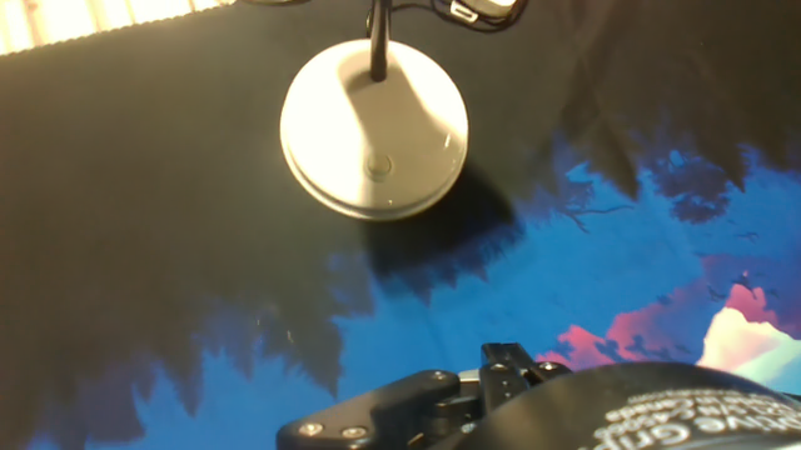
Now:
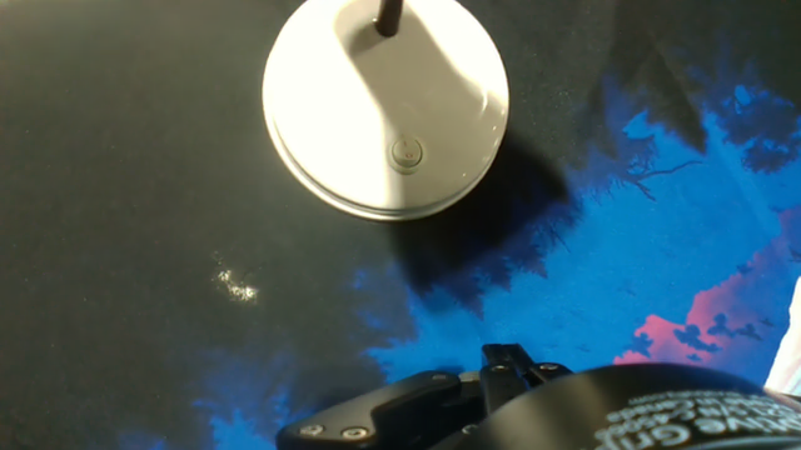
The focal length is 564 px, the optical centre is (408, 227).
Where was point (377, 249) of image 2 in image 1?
[350, 241]
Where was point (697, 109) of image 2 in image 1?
[634, 165]
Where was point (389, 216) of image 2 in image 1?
[361, 215]
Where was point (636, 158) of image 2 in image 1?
[574, 197]
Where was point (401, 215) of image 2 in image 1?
[371, 215]
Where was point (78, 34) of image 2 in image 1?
[154, 62]
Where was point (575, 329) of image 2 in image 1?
[506, 326]
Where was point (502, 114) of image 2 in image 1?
[462, 148]
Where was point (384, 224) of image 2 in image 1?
[358, 221]
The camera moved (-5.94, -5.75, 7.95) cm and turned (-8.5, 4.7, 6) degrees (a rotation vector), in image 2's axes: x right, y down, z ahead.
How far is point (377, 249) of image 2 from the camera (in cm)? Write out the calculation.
Same point in image 1: (350, 241)
Lens distortion: small
With the camera's turn undone = (350, 241) rotated by (8.5, -4.7, -6) degrees = (300, 165)
Disparity in y = 165 - 249 = -84 px
Pixels from centre = 165 - 227 = -62 px
Depth = (focal length * move down - pixels from centre * move ahead) / disparity = (564 * (-5.75) - (-62) * 7.95) / (-84) = (-3243 - (-492.9)) / (-84) = -2750.1 / (-84) = 32.7 cm
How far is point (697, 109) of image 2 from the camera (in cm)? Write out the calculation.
Same point in image 1: (634, 165)
Lens distortion: small
With the camera's turn undone = (634, 165) rotated by (8.5, -4.7, -6) degrees = (576, 60)
Disparity in x = 576 - 697 = -121 px
Pixels from centre = 576 - 408 = 168 px
Depth = (focal length * move right - pixels from centre * move ahead) / disparity = (564 * (-5.94) - 168 * 7.95) / (-121) = (-3350.16 - 1335.6) / (-121) = -4685.76 / (-121) = 38.7 cm
